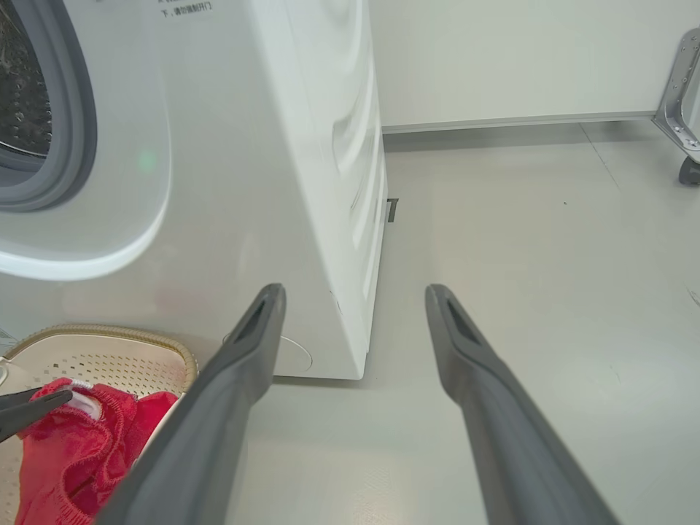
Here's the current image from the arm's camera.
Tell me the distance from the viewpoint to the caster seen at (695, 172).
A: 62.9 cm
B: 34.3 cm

A

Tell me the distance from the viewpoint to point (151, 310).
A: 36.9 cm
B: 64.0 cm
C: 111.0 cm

A

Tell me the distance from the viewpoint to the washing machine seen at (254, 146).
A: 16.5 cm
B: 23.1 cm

B

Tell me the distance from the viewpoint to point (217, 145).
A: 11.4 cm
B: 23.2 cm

B

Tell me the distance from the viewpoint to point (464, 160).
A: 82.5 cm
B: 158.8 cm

A

